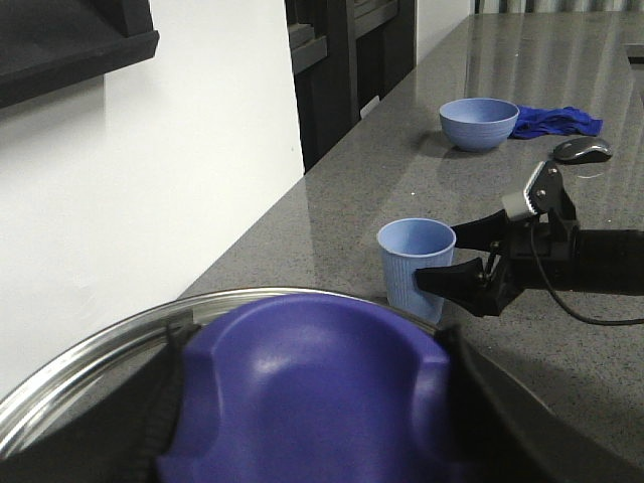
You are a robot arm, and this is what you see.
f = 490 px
Q: Going left to right through the image, is the computer mouse the first of the light blue cup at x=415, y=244 and the computer mouse you would count?
A: no
Q: Would choosing the light blue cup be an error if the request was for whichever of the light blue cup and the computer mouse is further left in the image?
A: no
Q: To approach the blue bowl at x=479, y=135, should a gripper at the image's centre head left or right in the picture?
A: right
